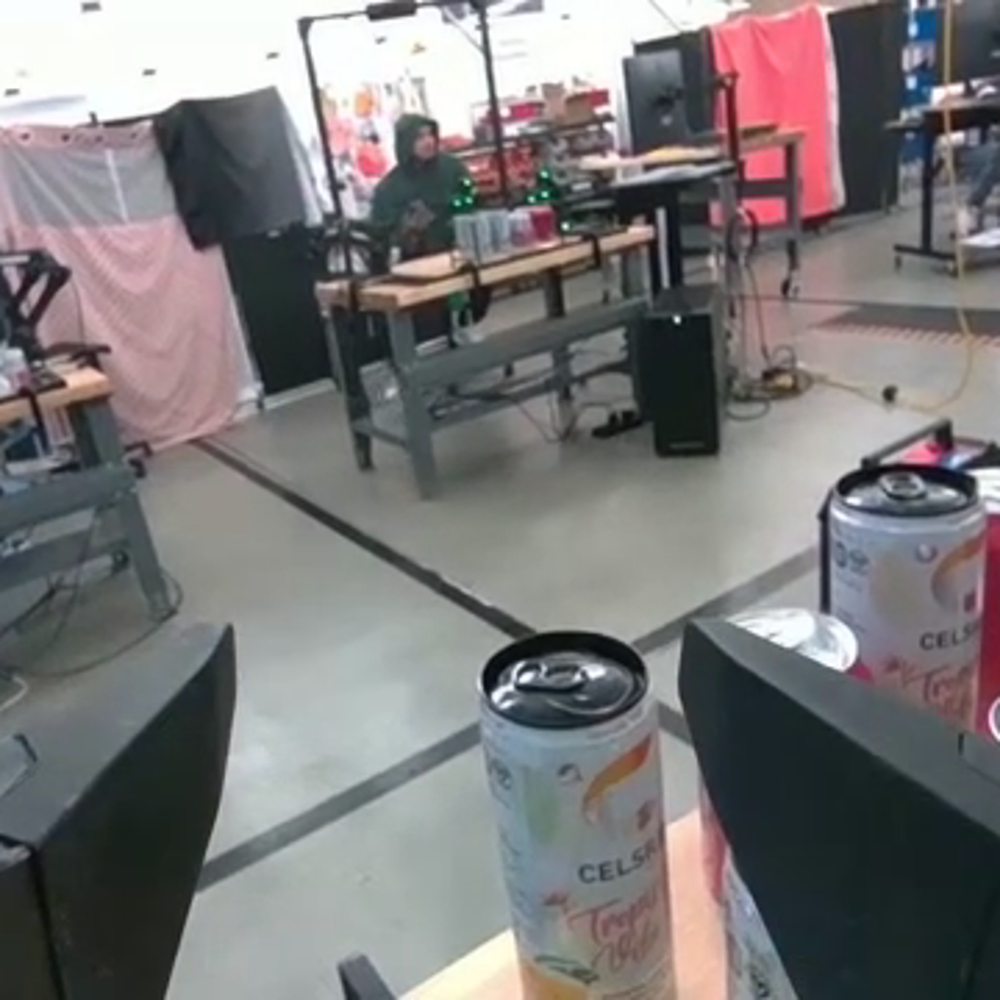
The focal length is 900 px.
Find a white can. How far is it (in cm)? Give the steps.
Pixel: (568, 720)
Endpoints: (498, 826), (661, 811)
Size in the image = √((661 - 498)² + (826 - 811)²) = 164 px
Actual size ≈ 5.2 cm
Distance = focal length · actual size / size in the image = 900 · 5.2 / 164 = 28.5 cm
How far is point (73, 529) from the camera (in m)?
3.248
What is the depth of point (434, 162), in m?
3.654
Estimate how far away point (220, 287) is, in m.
5.214
